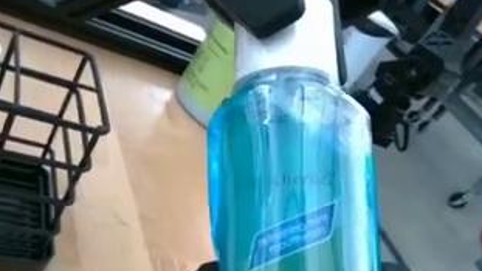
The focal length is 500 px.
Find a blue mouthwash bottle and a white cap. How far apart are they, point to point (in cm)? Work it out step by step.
Blue mouthwash bottle: pixel (293, 197), depth ≈ 9.3 cm
White cap: pixel (299, 47), depth ≈ 10.3 cm
Offset in the image plane ≈ 3.1 cm
Depth offset = 10.3 − 9.3 = 1.0 cm
Distance = √(offset in the image plane² + depth offset²) = √(3.1² + 1.0²) = 3.3 cm
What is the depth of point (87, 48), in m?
0.498
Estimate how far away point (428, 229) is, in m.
2.864
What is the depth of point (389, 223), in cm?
266.4
